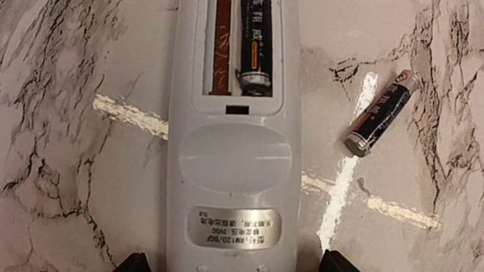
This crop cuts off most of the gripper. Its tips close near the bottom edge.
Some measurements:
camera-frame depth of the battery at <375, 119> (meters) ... 0.098
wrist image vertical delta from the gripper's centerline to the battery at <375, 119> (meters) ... up: 0.047
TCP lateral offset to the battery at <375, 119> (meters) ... right: 0.053
